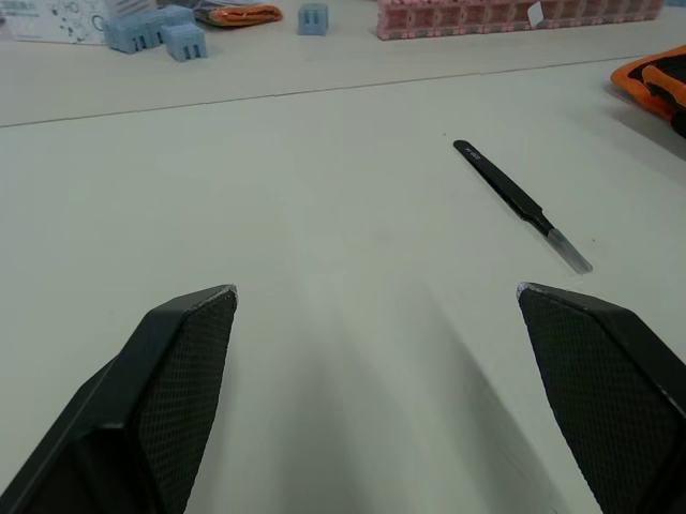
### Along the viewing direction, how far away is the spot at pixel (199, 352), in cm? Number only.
7.7

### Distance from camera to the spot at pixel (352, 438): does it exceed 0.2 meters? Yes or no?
no

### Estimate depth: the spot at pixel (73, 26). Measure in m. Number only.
0.348

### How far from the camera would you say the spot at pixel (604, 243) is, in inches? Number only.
6.5

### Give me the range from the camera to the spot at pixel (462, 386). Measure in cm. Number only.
11.8

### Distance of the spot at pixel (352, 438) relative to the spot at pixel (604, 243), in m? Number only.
0.126

